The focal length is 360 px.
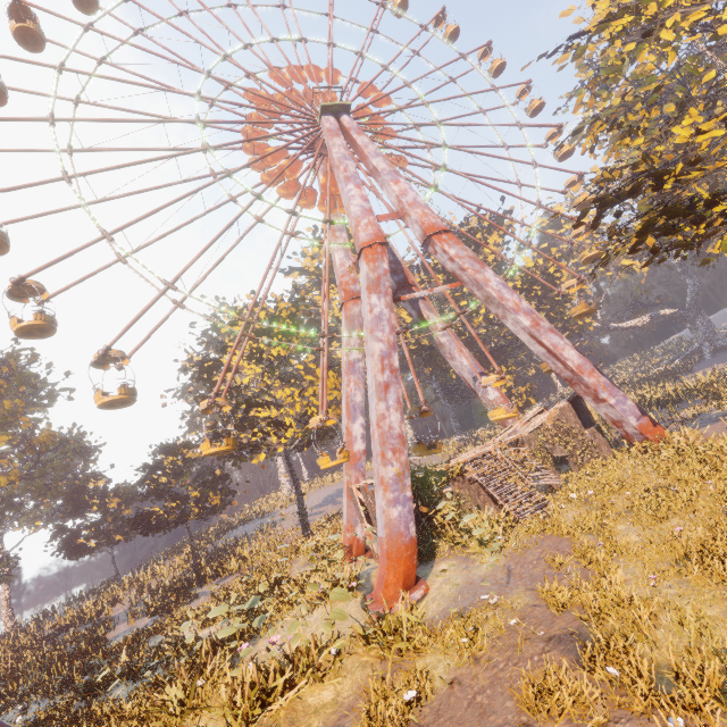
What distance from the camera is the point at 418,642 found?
8.84 m

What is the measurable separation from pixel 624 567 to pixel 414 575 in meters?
6.67

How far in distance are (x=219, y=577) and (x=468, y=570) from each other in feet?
76.4

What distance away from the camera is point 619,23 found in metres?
13.4

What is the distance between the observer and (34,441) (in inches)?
1275

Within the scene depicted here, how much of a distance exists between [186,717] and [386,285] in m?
17.1

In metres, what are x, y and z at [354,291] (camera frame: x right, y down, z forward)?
(-0.59, -5.01, 25.27)

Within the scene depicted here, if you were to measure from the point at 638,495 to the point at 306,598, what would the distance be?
1422 cm

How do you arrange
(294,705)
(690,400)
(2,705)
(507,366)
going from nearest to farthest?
(294,705) → (2,705) → (690,400) → (507,366)

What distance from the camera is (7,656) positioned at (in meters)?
26.9

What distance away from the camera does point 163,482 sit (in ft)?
107

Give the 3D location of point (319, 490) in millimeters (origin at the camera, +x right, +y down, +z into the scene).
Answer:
(-6892, 19959, 57281)

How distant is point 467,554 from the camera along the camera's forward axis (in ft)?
47.2

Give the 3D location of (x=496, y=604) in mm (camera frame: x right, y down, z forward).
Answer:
(3583, 6480, 9758)

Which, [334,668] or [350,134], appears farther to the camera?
[350,134]

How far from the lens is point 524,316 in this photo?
1969cm

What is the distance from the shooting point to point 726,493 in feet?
36.2

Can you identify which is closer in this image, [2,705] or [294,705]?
[294,705]

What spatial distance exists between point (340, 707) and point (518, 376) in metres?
73.5

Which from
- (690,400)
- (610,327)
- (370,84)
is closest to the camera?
(690,400)

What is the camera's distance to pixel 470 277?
20531 millimetres

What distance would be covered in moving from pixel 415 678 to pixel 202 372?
26233mm

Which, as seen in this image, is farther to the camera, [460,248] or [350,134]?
[350,134]
